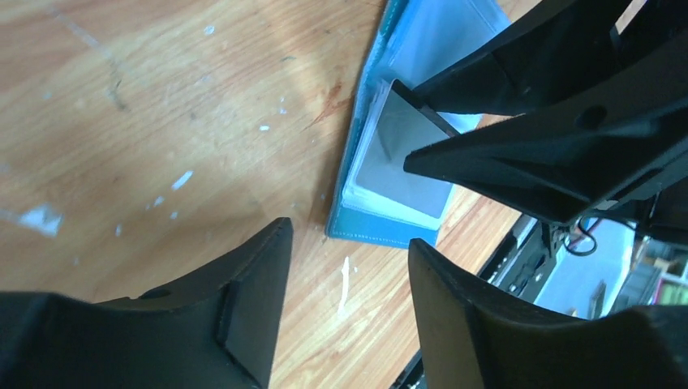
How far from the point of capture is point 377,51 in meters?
0.17

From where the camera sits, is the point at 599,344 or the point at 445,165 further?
the point at 445,165

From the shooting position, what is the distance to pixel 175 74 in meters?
0.12

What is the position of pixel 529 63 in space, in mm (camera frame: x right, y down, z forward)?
(82, -62, 159)

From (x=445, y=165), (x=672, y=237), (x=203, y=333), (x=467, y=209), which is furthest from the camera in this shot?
(x=672, y=237)

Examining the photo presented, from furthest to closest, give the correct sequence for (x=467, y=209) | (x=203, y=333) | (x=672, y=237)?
(x=672, y=237), (x=467, y=209), (x=203, y=333)

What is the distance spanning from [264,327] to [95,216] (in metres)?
0.07

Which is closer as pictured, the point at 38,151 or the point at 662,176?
the point at 38,151

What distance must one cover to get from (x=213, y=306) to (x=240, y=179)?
0.07m

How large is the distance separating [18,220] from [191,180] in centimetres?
4.9

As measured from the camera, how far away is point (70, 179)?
107 mm

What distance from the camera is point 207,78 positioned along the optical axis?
126 millimetres

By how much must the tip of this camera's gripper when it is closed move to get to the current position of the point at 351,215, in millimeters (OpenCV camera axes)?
(1, -9, 31)

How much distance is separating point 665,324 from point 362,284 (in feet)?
0.59

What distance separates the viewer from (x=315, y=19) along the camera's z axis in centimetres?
14.9

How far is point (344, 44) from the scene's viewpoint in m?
0.16

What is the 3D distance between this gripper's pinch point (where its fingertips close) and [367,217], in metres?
0.04

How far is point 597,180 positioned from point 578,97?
0.127ft

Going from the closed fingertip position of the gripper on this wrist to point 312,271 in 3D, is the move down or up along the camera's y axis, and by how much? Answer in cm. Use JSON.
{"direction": "down", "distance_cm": 2.0}

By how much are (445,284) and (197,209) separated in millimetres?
95

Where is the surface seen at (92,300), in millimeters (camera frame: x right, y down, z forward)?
(-88, 35, 118)

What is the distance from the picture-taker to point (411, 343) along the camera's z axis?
262mm

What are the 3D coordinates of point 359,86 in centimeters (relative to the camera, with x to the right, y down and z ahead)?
(0.4, -5.5, 17.2)

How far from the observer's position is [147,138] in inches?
4.64

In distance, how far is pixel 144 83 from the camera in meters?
0.11

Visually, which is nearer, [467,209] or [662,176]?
[662,176]

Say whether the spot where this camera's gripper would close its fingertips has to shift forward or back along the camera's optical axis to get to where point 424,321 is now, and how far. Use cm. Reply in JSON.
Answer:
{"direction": "back", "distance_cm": 3.2}
